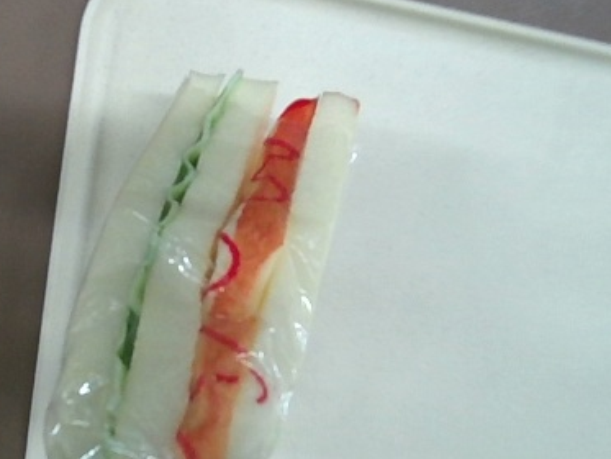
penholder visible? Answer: No
Find the sandwich and give the pixel. Answer: [197, 341]
